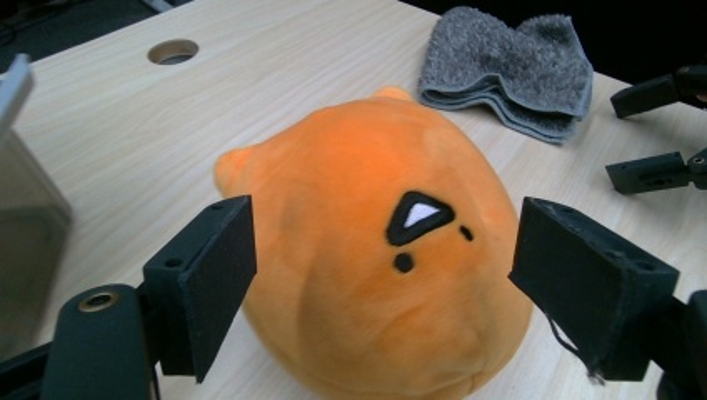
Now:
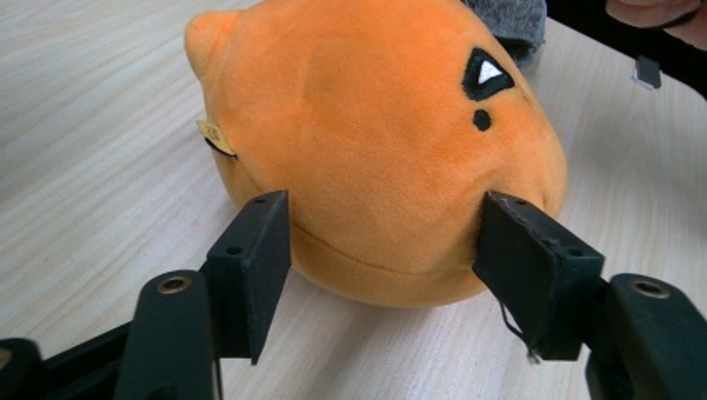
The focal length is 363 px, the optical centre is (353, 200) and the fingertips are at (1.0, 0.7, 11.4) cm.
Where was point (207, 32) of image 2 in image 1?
[226, 168]
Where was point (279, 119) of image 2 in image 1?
[262, 248]
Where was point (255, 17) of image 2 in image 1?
[259, 156]
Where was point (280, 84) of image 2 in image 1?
[266, 218]
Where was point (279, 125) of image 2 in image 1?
[261, 254]
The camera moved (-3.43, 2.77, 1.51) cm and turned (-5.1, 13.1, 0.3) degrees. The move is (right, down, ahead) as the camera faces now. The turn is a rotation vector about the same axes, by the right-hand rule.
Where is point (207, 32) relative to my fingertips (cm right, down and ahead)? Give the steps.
In image 1: (226, 168)
Lens distortion: small
Corrected for the turn = (226, 168) rotated by (5.1, -13.1, -0.3) degrees = (120, 130)
Shift in y = 130 - 32 = 98 px
Pixels from centre = 130 - 200 = -70 px
Depth = (focal length * move down - pixels from centre * move ahead) / shift = (363 * 2.77 - (-70) * 1.51) / 98 = (1005.51 - (-105.7)) / 98 = 1111.21 / 98 = 11.3 cm
Right of the camera = (x - centre x) * depth / focal length = (207 - 353) * 11.3 / 363 = -4.5 cm
Down from the camera = (y - centre y) * depth / focal length = (32 - 200) * 11.3 / 363 = -5.2 cm
Offset = (right, down, depth) - fingertips = (-4.5, -5.2, 11.3) - (1.0, 0.7, 11.4) = (-5.5, -5.9, -0.1) cm
Is that point where the fingertips would close? no
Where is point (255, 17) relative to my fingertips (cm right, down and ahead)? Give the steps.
In image 1: (259, 156)
Lens distortion: small
Corrected for the turn = (259, 156) rotated by (5.1, -13.1, -0.3) degrees = (160, 118)
Shift in y = 118 - 17 = 101 px
Pixels from centre = 118 - 200 = -82 px
Depth = (focal length * move down - pixels from centre * move ahead) / shift = (363 * 2.77 - (-82) * 1.51) / 101 = (1005.51 - (-123.82)) / 101 = 1129.33 / 101 = 11.2 cm
Right of the camera = (x - centre x) * depth / focal length = (255 - 353) * 11.2 / 363 = -3.0 cm
Down from the camera = (y - centre y) * depth / focal length = (17 - 200) * 11.2 / 363 = -5.6 cm
Offset = (right, down, depth) - fingertips = (-3.0, -5.6, 11.2) - (1.0, 0.7, 11.4) = (-4.0, -6.3, -0.2) cm
Is that point where the fingertips would close? no
